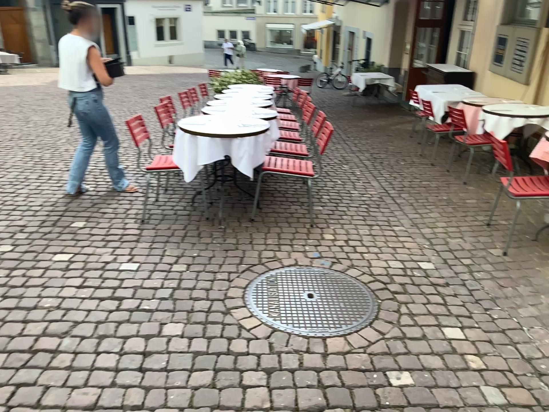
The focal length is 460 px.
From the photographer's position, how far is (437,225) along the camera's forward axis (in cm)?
367

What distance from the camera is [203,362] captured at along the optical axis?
1.98 m

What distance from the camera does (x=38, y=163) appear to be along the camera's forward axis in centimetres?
489

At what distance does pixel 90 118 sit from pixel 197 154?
48.1 inches

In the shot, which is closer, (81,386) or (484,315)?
(81,386)

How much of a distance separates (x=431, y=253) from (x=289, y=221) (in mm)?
1115

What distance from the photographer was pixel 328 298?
8.26ft

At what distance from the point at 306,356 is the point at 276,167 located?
5.98 ft

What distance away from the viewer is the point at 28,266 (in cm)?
275

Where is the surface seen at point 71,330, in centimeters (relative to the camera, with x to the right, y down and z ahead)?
(-94, 58, 215)

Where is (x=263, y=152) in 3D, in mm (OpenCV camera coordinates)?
(-47, -418, 3543)

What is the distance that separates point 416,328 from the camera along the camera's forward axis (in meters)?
2.28

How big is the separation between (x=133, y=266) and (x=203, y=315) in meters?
0.72

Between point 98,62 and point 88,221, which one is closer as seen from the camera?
point 88,221

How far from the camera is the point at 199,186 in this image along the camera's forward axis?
421 centimetres

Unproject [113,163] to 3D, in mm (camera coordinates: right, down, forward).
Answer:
(-1398, -386, 4086)

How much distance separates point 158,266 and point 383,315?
1362 mm

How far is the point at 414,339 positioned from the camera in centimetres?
219

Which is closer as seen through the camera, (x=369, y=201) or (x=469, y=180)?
(x=369, y=201)

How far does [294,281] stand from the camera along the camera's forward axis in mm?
2699

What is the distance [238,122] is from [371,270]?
60.1 inches

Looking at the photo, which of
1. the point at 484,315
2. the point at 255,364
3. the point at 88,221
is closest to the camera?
the point at 255,364

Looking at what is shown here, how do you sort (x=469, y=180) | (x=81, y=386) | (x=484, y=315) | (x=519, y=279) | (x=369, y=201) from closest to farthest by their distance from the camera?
(x=81, y=386), (x=484, y=315), (x=519, y=279), (x=369, y=201), (x=469, y=180)
